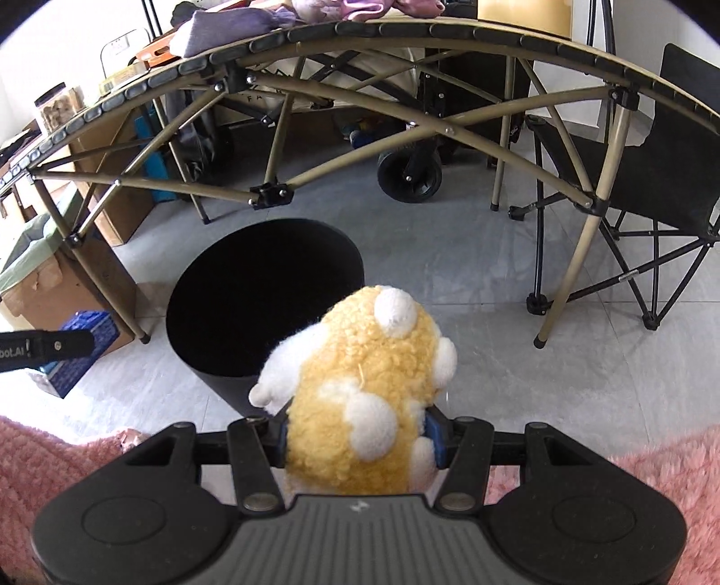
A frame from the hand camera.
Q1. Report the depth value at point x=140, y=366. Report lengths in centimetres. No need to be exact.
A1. Depth: 61 cm.

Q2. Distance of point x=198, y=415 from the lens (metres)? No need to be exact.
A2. Point x=198, y=415 sits about 0.54 m away.

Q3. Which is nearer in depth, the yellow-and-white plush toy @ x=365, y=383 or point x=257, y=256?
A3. I'd say the yellow-and-white plush toy @ x=365, y=383.

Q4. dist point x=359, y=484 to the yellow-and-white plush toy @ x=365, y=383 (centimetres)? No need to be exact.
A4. They're about 3 cm apart.

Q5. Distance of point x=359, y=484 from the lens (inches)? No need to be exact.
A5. Looks like 4 in.

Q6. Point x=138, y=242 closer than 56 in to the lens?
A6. Yes

